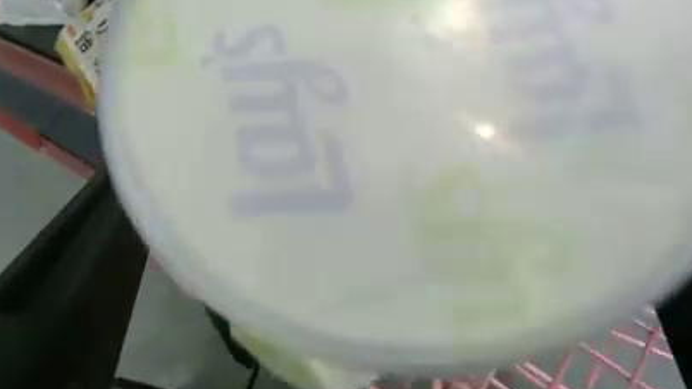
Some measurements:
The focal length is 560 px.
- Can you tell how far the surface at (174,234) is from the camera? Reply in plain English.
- About 5.5 cm from the camera.
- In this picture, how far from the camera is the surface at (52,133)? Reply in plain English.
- 109.9 cm from the camera.
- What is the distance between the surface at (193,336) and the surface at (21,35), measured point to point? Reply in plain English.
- Best guess: 55.4 cm.
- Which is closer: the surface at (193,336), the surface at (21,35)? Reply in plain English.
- The surface at (21,35) is nearer.
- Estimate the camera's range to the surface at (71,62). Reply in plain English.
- Roughly 51.1 cm.
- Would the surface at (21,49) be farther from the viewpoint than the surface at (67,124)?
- No.
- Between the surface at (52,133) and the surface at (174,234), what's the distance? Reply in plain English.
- Straight line: 119.2 cm.
